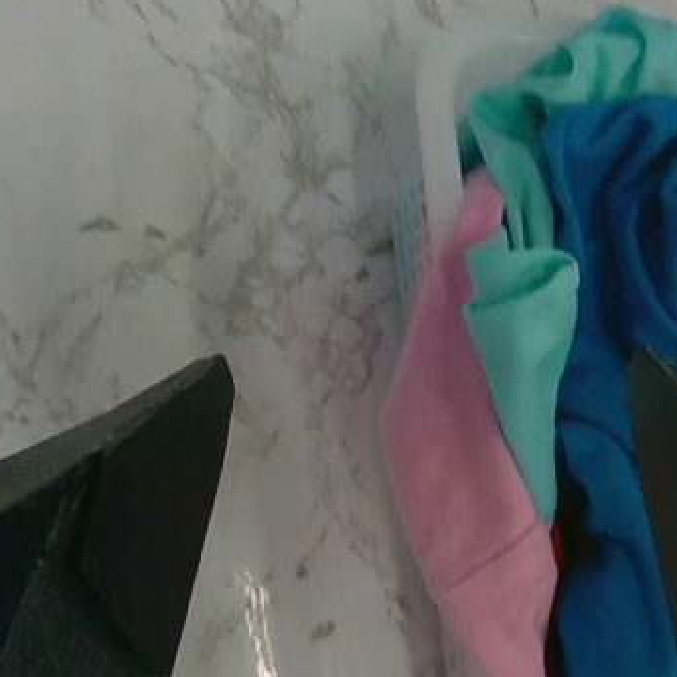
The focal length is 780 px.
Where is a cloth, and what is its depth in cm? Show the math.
Location: (476, 533)
Edges: (390, 474), (511, 456)
Size in pixels = √((511 − 390)² + (474 − 456)²) = 122 px
Actual size ≈ 3.7 cm
Depth = focal length × actual size ÷ size in pixels = 780 × 3.7 ÷ 122 = 23.7 cm
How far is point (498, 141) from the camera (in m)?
0.267
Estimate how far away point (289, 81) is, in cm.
35.2
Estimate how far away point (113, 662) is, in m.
0.094
